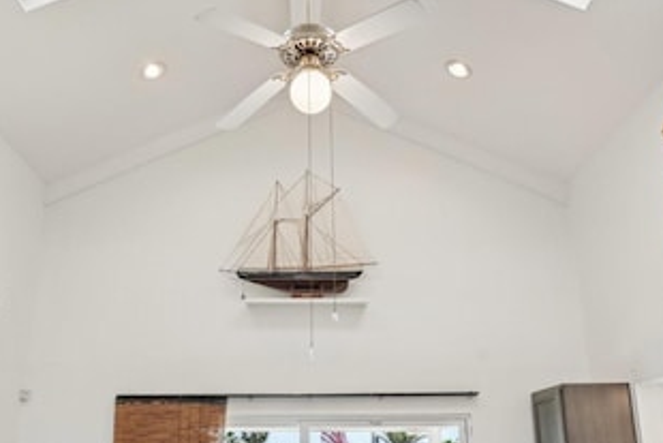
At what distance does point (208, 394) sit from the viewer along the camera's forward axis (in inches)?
185

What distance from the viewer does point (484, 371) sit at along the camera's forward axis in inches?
193

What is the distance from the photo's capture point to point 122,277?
502 centimetres

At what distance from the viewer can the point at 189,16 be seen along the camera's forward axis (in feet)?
13.4

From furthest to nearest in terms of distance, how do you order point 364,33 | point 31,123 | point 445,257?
1. point 445,257
2. point 31,123
3. point 364,33

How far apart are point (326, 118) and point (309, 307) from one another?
63.9 inches

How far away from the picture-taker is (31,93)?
414cm

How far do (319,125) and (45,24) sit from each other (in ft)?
7.85

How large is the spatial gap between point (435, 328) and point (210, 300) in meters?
1.77

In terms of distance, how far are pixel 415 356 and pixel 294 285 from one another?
1082mm

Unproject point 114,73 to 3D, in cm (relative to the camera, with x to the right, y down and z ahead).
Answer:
(-145, -97, 429)

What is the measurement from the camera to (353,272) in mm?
4915

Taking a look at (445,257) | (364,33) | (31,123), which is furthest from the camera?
(445,257)

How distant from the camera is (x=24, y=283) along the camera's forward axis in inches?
187

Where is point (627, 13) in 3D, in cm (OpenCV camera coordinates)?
(159, -111, 364)

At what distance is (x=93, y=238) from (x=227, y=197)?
3.74ft

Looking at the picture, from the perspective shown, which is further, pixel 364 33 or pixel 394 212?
pixel 394 212

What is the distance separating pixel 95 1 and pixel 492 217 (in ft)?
11.0

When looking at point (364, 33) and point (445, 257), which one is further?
point (445, 257)

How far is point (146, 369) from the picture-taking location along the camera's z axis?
15.6 feet

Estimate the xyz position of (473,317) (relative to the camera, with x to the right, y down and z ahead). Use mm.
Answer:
(1099, 763, 5022)

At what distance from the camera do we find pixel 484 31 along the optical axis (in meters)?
4.09

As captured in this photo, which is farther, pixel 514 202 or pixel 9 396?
pixel 514 202
